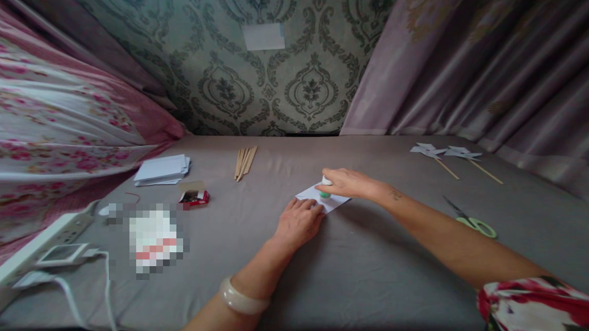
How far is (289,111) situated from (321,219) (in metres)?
0.65

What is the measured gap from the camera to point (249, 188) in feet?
1.47

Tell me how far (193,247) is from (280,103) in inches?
28.76

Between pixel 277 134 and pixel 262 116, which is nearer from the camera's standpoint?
pixel 262 116

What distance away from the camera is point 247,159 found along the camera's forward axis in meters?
0.56

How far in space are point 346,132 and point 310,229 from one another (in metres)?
0.62

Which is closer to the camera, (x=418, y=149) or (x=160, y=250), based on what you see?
(x=160, y=250)

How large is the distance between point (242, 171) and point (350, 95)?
604 mm

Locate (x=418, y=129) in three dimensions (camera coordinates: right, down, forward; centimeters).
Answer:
(56.4, -21.3, 74.3)

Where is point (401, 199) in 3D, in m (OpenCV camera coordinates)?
(0.158, 0.068, 0.238)

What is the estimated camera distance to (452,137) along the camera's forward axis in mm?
766

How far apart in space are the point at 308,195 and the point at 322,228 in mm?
112

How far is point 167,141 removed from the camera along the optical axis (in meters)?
0.67

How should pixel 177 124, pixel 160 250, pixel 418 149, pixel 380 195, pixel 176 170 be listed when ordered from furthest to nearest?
pixel 177 124
pixel 418 149
pixel 176 170
pixel 160 250
pixel 380 195

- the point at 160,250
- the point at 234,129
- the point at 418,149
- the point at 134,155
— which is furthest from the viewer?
the point at 234,129

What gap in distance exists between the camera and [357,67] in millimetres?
626

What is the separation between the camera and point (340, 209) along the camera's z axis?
38.5cm

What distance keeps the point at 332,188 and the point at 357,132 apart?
0.55 m

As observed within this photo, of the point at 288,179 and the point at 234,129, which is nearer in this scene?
the point at 288,179

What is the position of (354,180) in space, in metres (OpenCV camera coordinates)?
(0.104, 0.035, 0.280)

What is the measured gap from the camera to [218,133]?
89.6 cm

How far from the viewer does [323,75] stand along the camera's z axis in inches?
25.44

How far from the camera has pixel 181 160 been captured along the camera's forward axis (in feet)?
1.75
